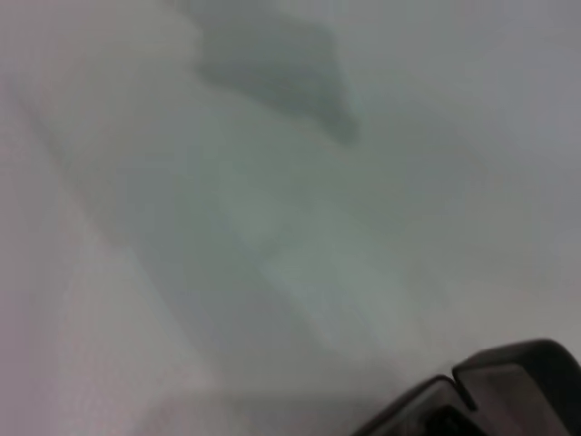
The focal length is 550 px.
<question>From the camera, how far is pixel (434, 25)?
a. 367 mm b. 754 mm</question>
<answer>a. 367 mm</answer>
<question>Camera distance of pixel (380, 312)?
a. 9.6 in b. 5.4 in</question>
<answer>a. 9.6 in</answer>
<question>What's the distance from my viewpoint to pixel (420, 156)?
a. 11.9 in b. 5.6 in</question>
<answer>a. 11.9 in</answer>
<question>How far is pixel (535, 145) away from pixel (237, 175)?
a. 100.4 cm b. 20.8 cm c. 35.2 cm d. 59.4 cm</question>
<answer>b. 20.8 cm</answer>
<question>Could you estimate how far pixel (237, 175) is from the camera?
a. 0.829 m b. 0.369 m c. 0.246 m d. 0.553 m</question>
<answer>c. 0.246 m</answer>
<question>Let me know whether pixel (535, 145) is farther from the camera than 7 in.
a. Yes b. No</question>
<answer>a. Yes</answer>
